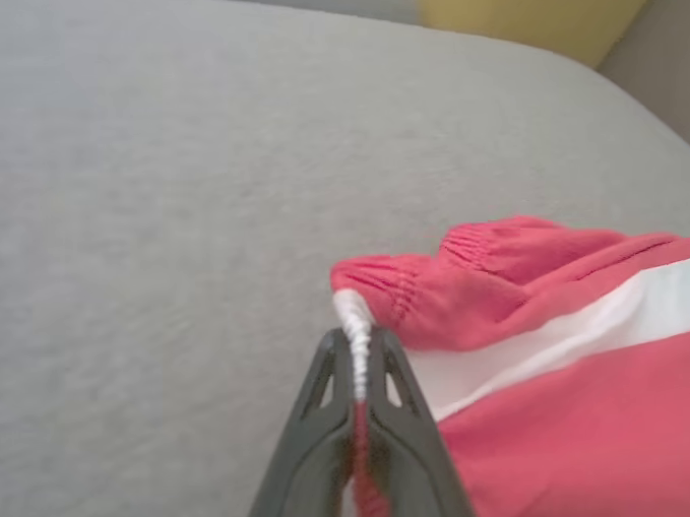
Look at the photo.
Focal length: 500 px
What is the true 3D distance from point <521, 85> to point <42, 167>? Answer: About 405mm.
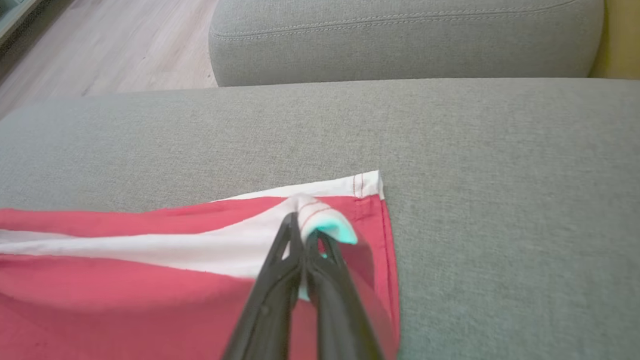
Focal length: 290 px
What is the true 3D distance from point <431, 145> to point <321, 27>? Answer: About 274mm.
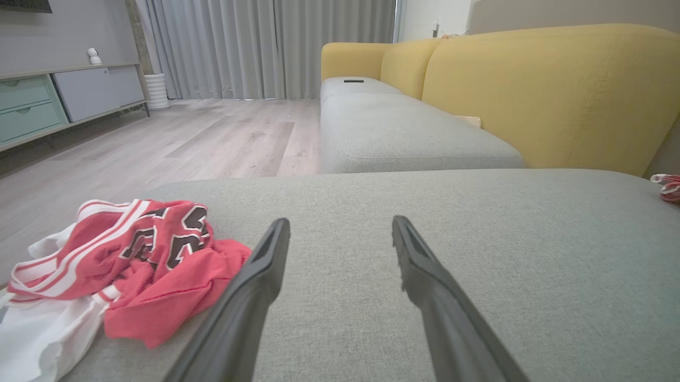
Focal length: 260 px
What is the true 3D distance from point <478, 156> to point <529, 270>? Answer: About 522mm.
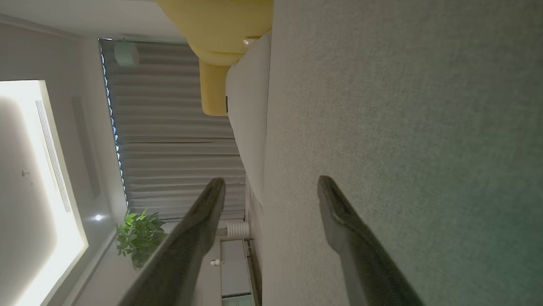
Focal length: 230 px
What is the true 3D distance from point <355, 85> to point <232, 266>? Answer: About 3066mm.
